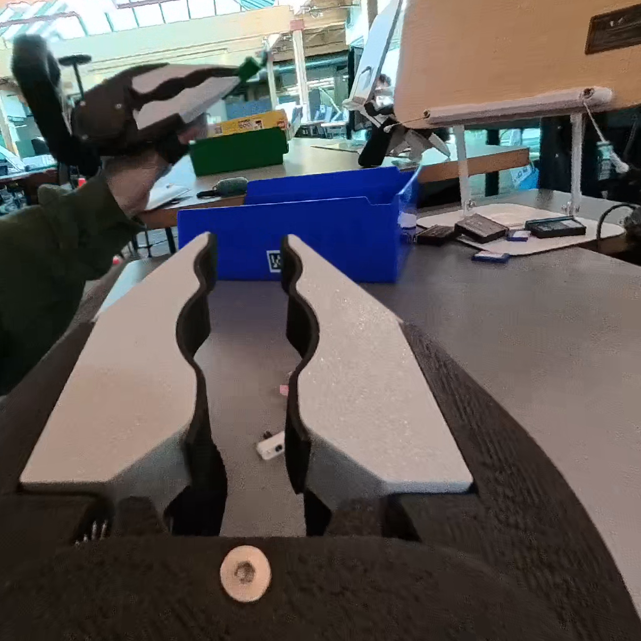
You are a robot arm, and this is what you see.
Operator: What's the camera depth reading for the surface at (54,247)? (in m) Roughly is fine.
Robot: about 0.37 m
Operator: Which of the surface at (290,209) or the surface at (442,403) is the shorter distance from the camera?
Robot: the surface at (442,403)
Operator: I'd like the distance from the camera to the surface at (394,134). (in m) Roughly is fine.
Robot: about 0.84 m
